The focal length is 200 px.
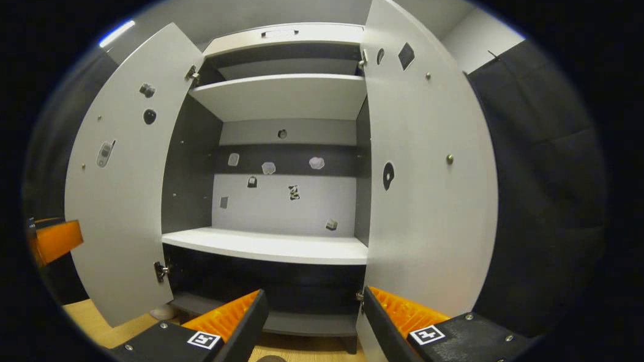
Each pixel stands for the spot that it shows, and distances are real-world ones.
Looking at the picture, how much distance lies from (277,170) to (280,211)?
0.17 metres

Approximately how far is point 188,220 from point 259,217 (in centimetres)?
25.5

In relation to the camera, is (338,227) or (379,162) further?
(338,227)

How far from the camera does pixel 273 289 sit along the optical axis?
482 mm

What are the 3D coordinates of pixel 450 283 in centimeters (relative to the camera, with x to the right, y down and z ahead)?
(10.0, 8.4, 10.5)

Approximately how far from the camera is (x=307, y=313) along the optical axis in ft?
1.16

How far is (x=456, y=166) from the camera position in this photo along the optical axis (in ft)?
0.41

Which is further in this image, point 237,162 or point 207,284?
point 237,162

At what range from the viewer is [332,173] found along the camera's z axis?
688mm

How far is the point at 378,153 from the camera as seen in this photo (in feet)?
1.10

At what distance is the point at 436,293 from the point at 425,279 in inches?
0.97

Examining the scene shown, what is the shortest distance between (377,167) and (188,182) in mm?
522

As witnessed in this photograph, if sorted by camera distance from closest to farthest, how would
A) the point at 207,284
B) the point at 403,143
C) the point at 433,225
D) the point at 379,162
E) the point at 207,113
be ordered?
the point at 433,225 < the point at 403,143 < the point at 379,162 < the point at 207,284 < the point at 207,113

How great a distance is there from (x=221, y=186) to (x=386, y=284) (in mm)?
654

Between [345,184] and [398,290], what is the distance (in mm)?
513

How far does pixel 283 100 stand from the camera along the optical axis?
549 mm

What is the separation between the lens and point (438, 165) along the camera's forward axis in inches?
5.97

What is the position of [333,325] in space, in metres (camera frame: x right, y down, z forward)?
(0.030, 0.347, 0.310)

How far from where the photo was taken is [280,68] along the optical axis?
1.849 ft

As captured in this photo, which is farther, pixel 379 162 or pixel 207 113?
pixel 207 113

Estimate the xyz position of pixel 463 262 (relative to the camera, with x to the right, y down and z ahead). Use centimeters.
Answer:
(10.1, 6.1, 10.0)

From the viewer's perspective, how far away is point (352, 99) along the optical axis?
542 millimetres

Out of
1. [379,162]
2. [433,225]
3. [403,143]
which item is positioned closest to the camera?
[433,225]
